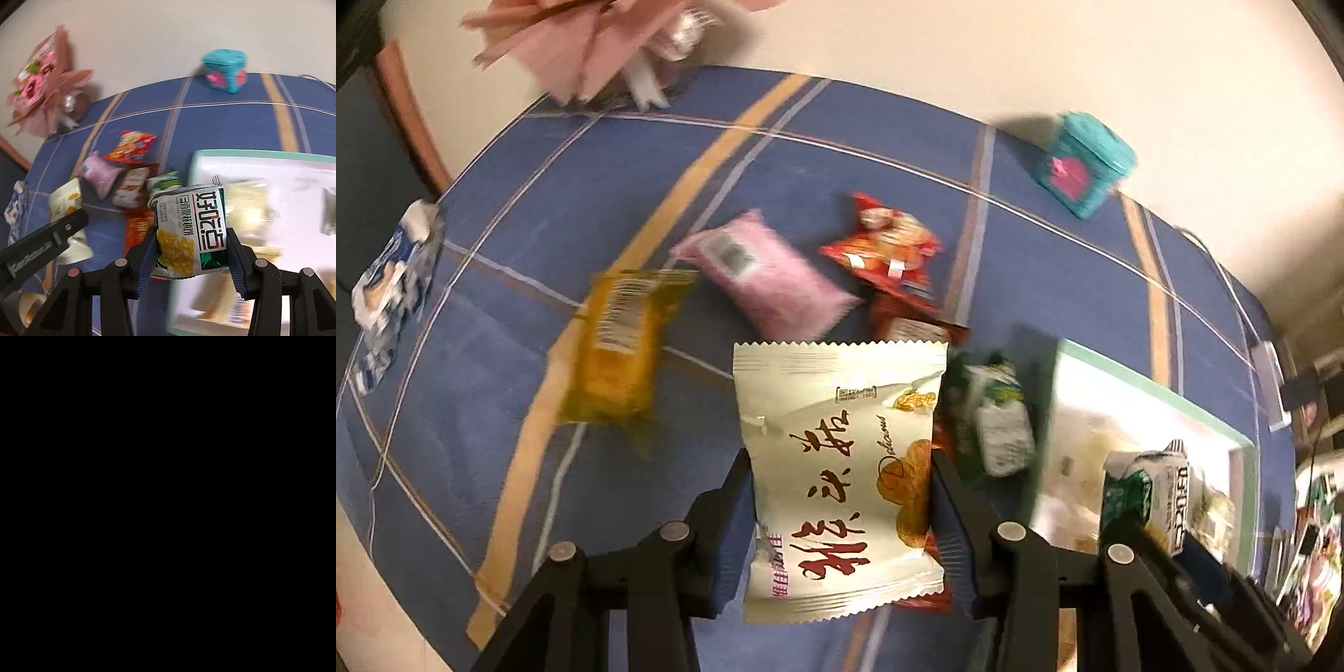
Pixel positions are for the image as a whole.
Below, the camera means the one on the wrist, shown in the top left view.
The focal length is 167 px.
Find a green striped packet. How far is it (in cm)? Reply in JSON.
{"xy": [164, 180], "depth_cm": 21.5}
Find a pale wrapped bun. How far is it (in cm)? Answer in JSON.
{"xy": [248, 202], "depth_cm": 16.3}
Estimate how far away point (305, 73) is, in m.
0.29
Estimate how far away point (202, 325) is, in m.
0.14
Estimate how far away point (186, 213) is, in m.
0.11
